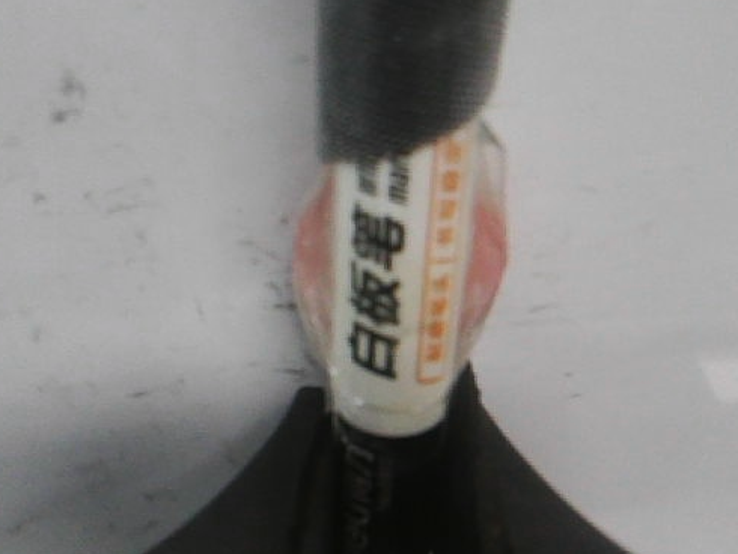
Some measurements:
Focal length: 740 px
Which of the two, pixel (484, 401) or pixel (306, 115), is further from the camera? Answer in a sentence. Checking pixel (484, 401) against pixel (306, 115), the farther from the camera turns out to be pixel (484, 401).
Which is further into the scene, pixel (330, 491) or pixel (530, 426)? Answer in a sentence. Comparing pixel (330, 491) with pixel (530, 426), the object at greater depth is pixel (530, 426).
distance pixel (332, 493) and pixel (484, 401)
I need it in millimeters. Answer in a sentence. As the crow flies, pixel (332, 493) to pixel (484, 401) is 37 millimetres.
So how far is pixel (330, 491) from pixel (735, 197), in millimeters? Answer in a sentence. Taking depth into account, pixel (330, 491) and pixel (735, 197) are 72 millimetres apart.
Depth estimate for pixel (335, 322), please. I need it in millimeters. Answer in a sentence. The camera sees pixel (335, 322) at a depth of 90 millimetres.
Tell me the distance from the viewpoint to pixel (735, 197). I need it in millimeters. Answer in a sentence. The range from the camera to pixel (735, 197) is 109 millimetres.
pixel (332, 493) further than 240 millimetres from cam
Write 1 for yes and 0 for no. 0
